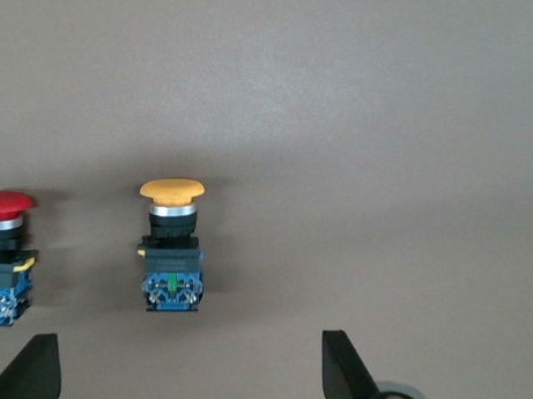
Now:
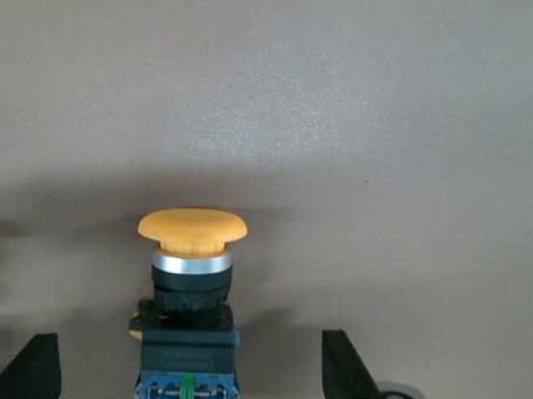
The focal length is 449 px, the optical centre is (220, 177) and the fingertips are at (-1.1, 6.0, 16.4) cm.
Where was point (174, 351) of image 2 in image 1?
[163, 261]
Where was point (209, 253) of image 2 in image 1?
[182, 204]
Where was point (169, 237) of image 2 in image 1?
[158, 195]
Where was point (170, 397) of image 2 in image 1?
[162, 288]
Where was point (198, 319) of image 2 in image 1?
[177, 242]
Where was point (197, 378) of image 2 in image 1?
[177, 276]
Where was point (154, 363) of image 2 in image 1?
[152, 268]
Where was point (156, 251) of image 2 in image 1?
[151, 204]
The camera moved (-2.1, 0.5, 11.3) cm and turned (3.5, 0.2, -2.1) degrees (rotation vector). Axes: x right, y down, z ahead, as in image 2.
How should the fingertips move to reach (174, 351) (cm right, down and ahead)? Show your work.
In image 1: (163, 261)
Lens distortion: small
Without the rotation = (163, 261) rotated by (-3.5, -0.2, 2.1) degrees = (157, 288)
Parallax in y = 288 - 351 = -63 px
Pixels from centre = 288 - 177 = 111 px
Depth = (focal length * move down - pixels from centre * move ahead) / parallax = (449 * 0.5 - 111 * 11.3) / (-63) = (224.5 - 1254.3) / (-63) = -1029.8 / (-63) = 16.3 cm
Right of the camera = (x - centre x) * depth / focal length = (174 - 220) * 16.3 / 449 = -1.7 cm
Down from the camera = (y - centre y) * depth / focal length = (351 - 177) * 16.3 / 449 = 6.3 cm
From the fingertips = (right, down, depth) - fingertips = (-1.7, 6.3, 16.3) - (-1.1, 6.0, 16.4) = (-0.6, 0.3, -0.1) cm
Is that point where the fingertips would close? yes
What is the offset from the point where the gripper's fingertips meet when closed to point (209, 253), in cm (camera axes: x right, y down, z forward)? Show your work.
In image 1: (182, 204)
Lens distortion: small
Without the rotation = (182, 204) rotated by (-3.5, -0.2, 2.1) degrees = (179, 230)
Parallax in x = 179 - 209 = -30 px
Pixels from centre = 179 - 220 = -41 px
Depth = (focal length * move right - pixels from centre * move ahead) / parallax = (449 * (-2.1) - (-41) * 11.3) / (-30) = (-942.9 - (-463.3)) / (-30) = -479.6 / (-30) = 16.0 cm
Right of the camera = (x - centre x) * depth / focal length = (209 - 220) * 16.0 / 449 = -0.4 cm
Down from the camera = (y - centre y) * depth / focal length = (253 - 177) * 16.0 / 449 = 2.7 cm
From the fingertips = (right, down, depth) - fingertips = (-0.4, 2.7, 16.0) - (-1.1, 6.0, 16.4) = (0.7, -3.3, -0.4) cm
Is that point where the fingertips would close? no
